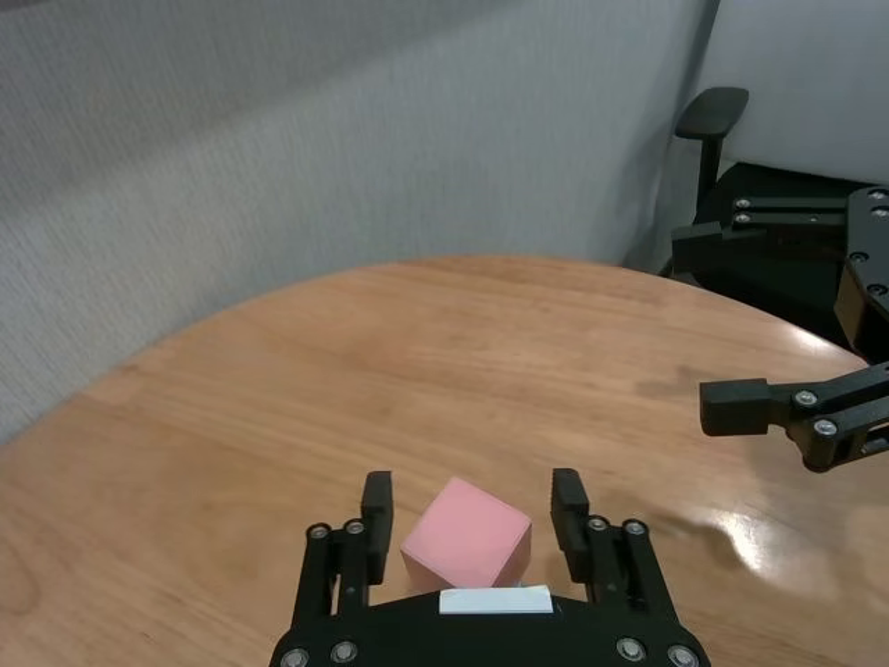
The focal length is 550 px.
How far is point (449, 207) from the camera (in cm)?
63.5
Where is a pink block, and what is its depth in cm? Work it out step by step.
Pixel: (466, 544)
Opposite edges: (408, 537), (531, 528)
Span in the image = √((531 − 408)² + (537 − 528)²) = 123 px
True span ≈ 3.8 cm
Depth = focal length × true span / span in the image = 550 × 3.8 / 123 = 17.0 cm
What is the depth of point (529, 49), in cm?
64.6
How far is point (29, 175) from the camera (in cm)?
30.6
